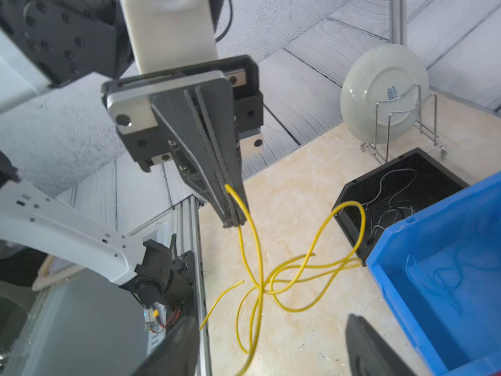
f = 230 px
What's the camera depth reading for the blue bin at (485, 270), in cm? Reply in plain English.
Depth: 31.6 cm.
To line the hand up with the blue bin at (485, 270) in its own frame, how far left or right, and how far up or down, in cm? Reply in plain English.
Move the gripper 29.5 cm to the right and 14.4 cm down.
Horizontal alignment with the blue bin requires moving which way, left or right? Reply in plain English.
Going by the photo, right.
